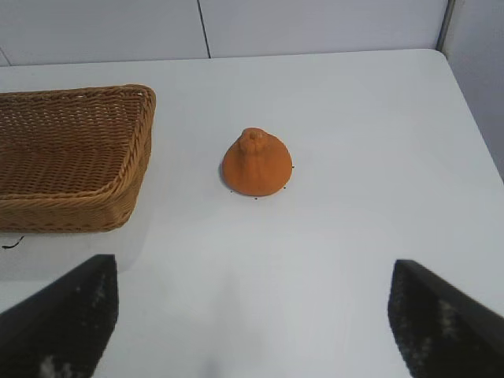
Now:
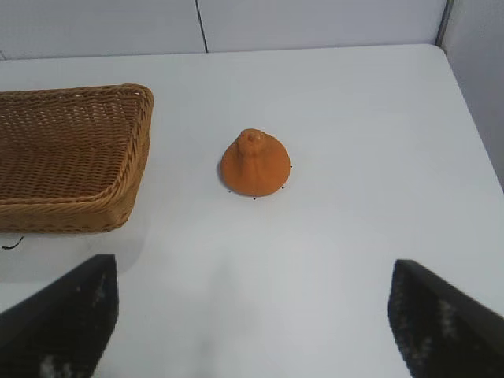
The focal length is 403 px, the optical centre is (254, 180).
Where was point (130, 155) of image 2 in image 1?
[132, 152]
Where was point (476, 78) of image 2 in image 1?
[478, 81]
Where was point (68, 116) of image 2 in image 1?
[71, 117]
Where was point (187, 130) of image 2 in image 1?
[189, 132]
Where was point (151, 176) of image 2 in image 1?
[153, 176]
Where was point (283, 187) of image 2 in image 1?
[284, 186]
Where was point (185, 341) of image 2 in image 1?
[185, 339]
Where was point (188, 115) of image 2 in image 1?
[190, 117]
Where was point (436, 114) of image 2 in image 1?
[438, 116]
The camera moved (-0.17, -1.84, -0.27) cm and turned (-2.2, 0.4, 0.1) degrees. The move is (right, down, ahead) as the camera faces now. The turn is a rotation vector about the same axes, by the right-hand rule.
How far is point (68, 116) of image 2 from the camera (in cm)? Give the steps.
Match in image 1: (71, 117)
Lens distortion: small
With the camera's turn undone = (71, 117) rotated by (2.2, -0.4, -0.1) degrees = (66, 101)
Parallax in y = 101 - 116 = -15 px
Pixels from centre = 101 - 180 = -79 px
Depth = (focal length × move down - pixels from centre × move ahead) / parallax = (403 × (-1.84) - (-79) × (-0.27)) / (-15) = (-741.52 - 21.33) / (-15) = -762.85 / (-15) = 50.9 cm
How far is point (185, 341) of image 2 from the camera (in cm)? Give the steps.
Match in image 1: (185, 339)
Lens distortion: small
With the camera's turn undone = (185, 339) rotated by (2.2, -0.4, -0.1) degrees = (183, 322)
Parallax in y = 322 - 341 = -19 px
Pixels from centre = 322 - 180 = 142 px
Depth = (focal length × move down - pixels from centre × move ahead) / parallax = (403 × (-1.84) - 142 × (-0.27)) / (-19) = (-741.52 - (-38.34)) / (-19) = -703.18 / (-19) = 37.0 cm
